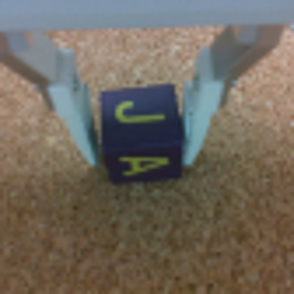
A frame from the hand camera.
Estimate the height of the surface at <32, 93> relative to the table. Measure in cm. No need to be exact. 0 cm
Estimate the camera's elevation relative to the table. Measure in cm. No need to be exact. 16 cm
